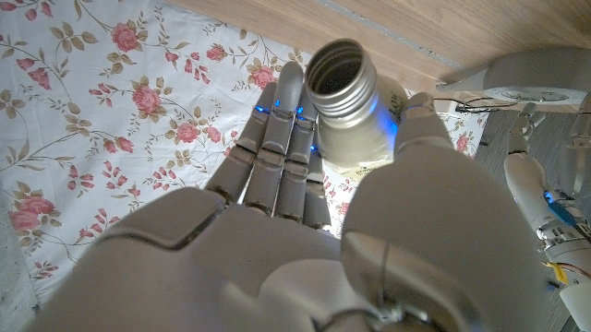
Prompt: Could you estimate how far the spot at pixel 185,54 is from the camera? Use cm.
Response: 49.2 cm.

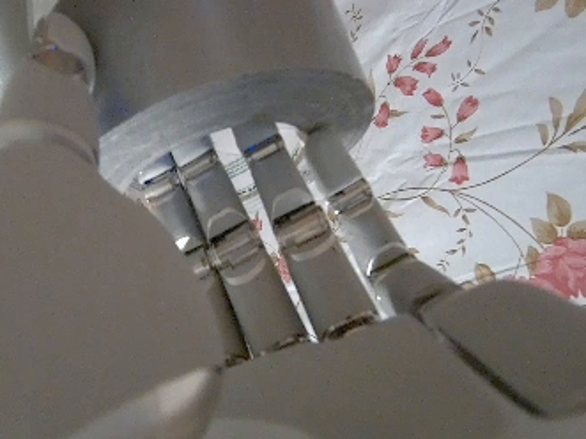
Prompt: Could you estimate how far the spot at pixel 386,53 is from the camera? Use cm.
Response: 50.2 cm.

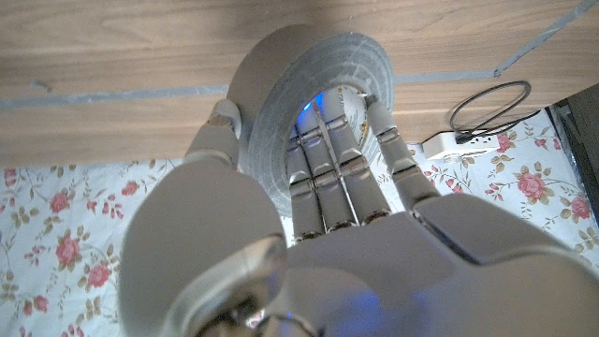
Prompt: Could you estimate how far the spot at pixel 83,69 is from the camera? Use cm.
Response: 24.3 cm.

